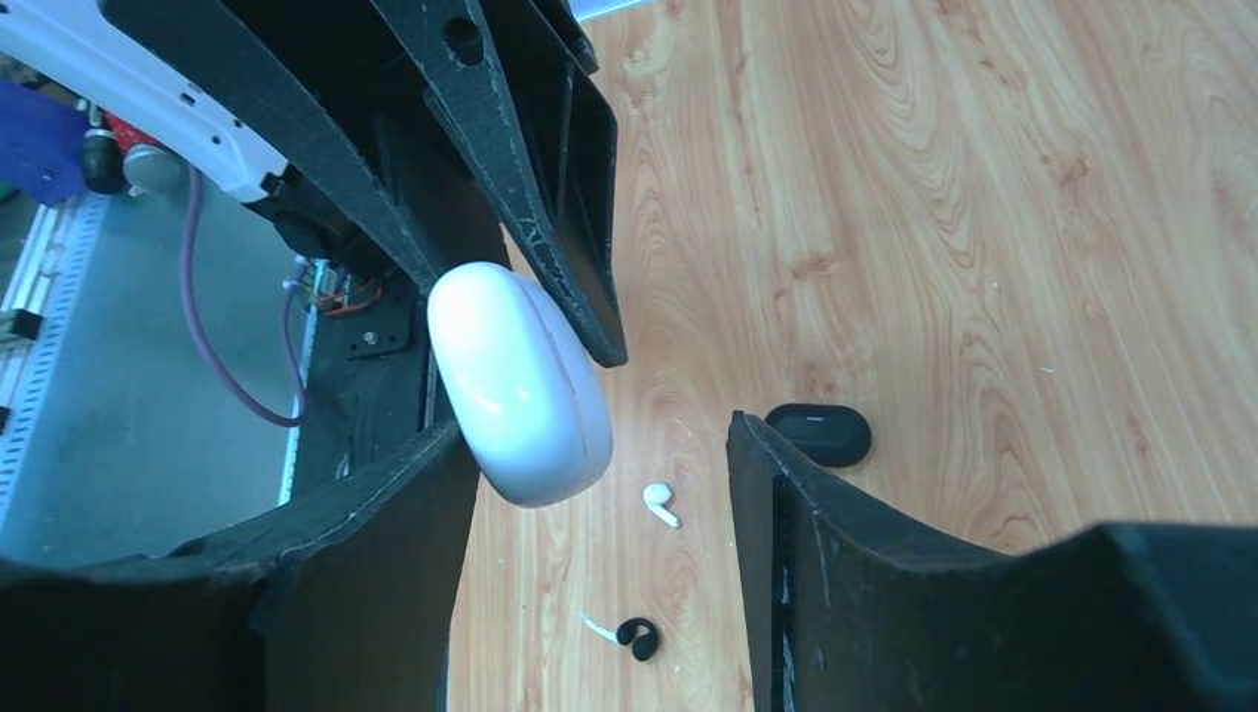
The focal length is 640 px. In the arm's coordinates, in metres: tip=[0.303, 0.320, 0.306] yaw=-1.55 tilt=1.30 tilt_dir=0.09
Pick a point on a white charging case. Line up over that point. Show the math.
White charging case: pixel (512, 359)
Spot straight below the gripper: (597, 429)
Gap right in the image ≈ -0.010 m
Gap up in the image ≈ 0.007 m
Image right, in the arm's axes = (cos(yaw), sin(yaw)) = (cos(-1.55), sin(-1.55)) = (0.021, -1.000)
Image up, in the arm's axes = (-sin(yaw), cos(yaw)) = (1.000, 0.021)
Move = gap right × image right + gap up × image up = -0.010 × (0.021, -1.000) + 0.007 × (1.000, 0.021) = (0.007, 0.010) m
Target = tip + move = (0.303, 0.320) + (0.007, 0.010) = (0.310, 0.330) m
Length of the move = √(0.007² + 0.010²) = 0.012 m
Lined up before moving (within 0.02 m)? 0.012 < 0.02, so yes
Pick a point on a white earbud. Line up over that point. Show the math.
White earbud: pixel (657, 496)
Spot straight below the gripper: (597, 429)
Gap right in the image ≈ -0.046 m, ignoring height (the point only appears right of the landing spot because of the viewpoint)
Gap up in the image ≈ 0.040 m, ignoring height (the point only appears below the landing spot because of the viewpoint)
Image right, in the arm's axes = (cos(yaw), sin(yaw)) = (cos(-1.55), sin(-1.55)) = (0.021, -1.000)
Image up, in the arm's axes = (-sin(yaw), cos(yaw)) = (1.000, 0.021)
Move = gap right × image right + gap up × image up = -0.046 × (0.021, -1.000) + 0.040 × (1.000, 0.021) = (0.039, 0.047) m
Target = tip + move = (0.303, 0.320) + (0.039, 0.047) = (0.342, 0.367) m
Length of the move = √(0.039² + 0.047²) = 0.061 m
Lined up before moving (within 0.02 m)? 0.061 ≥ 0.02, so no
